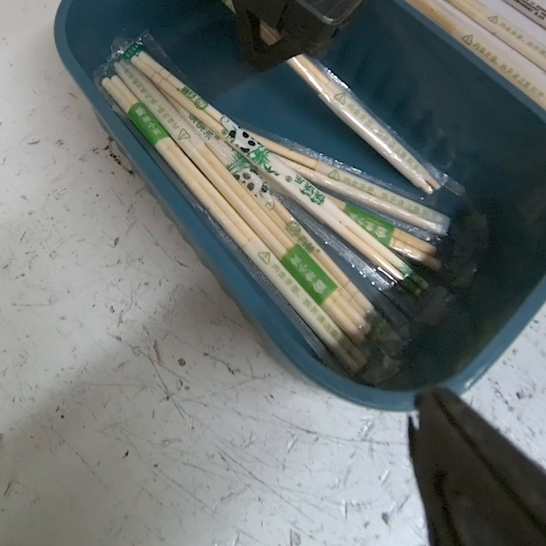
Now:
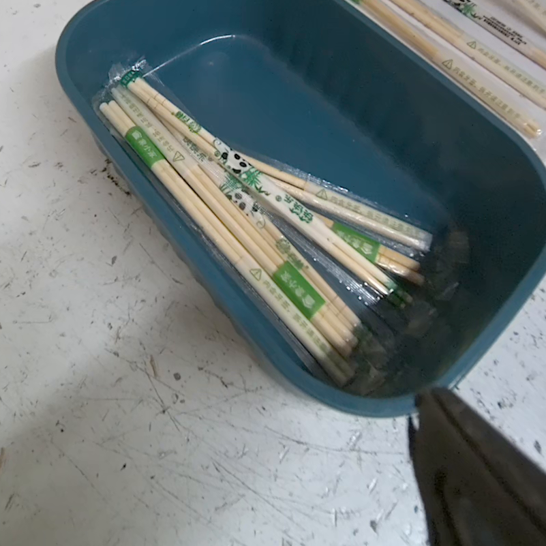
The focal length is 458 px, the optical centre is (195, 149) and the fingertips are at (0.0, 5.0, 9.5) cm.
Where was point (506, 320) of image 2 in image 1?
[532, 309]
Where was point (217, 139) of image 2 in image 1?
[225, 116]
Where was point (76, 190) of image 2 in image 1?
[77, 169]
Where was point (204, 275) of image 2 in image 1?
[210, 258]
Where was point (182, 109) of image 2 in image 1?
[188, 85]
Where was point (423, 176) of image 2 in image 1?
[441, 157]
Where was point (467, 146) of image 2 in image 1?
[488, 126]
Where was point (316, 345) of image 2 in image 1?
[327, 331]
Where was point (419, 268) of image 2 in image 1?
[436, 253]
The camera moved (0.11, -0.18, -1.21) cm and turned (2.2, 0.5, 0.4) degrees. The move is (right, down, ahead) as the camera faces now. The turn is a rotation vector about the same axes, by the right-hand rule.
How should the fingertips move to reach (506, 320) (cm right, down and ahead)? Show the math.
In image 1: (532, 309)
Lens distortion: small
Without the rotation = (532, 309) rotated by (-2.2, -0.5, -0.4) degrees = (532, 326)
Disparity in x = 532 - 506 = 26 px
Pixels from centre = 532 - 195 = 337 px
Depth = (focal length * move right - pixels from centre * move ahead) / disparity = (458 * 0.11 - 337 * (-1.21)) / 26 = (50.38 - (-407.77)) / 26 = 458.15 / 26 = 17.6 cm
Right of the camera ≈ 12.0 cm
Down from the camera ≈ 6.1 cm
Offset = (right, down, depth) - fingertips = (12.0, 6.1, 17.6) - (0.0, 5.0, 9.5) = (12.0, 1.1, 8.1) cm
Between the fingers? no
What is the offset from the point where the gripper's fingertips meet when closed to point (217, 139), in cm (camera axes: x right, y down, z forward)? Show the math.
In image 1: (225, 116)
Lens distortion: small
Without the rotation = (225, 116) rotated by (-2.2, -0.5, -0.4) degrees = (221, 133)
Disparity in y = 133 - 139 = -6 px, too small to triangulate
Depth by eye ≈ 29.0 cm
Right of the camera = (x - centre x) * depth / focal length = (217 - 195) * 29.0 / 458 = 1.4 cm
Down from the camera = (y - centre y) * depth / focal length = (139 - 149) * 29.0 / 458 = -0.6 cm
Offset = (right, down, depth) - fingertips = (1.4, -0.6, 29.0) - (0.0, 5.0, 9.5) = (1.4, -5.6, 19.5) cm
Between the fingers? no
